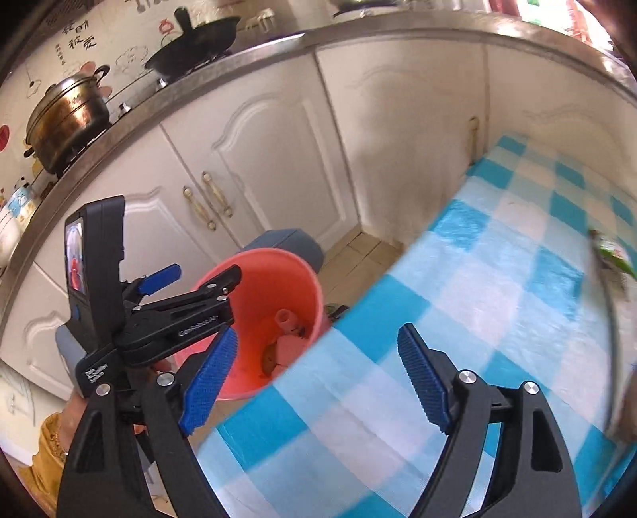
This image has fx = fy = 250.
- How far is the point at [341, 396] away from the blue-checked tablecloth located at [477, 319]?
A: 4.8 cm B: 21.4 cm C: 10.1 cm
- C
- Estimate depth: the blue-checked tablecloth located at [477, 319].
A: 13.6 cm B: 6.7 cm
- A
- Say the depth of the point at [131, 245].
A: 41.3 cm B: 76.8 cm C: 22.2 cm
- A
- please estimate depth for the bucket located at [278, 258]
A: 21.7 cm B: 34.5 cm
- B
